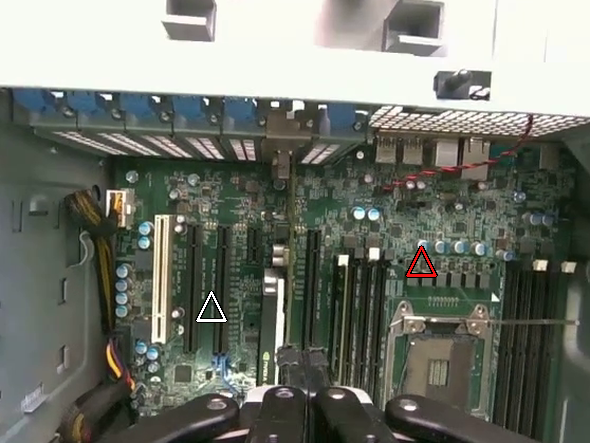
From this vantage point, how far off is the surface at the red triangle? 29.5 centimeters
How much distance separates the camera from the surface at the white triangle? 28.6 centimeters
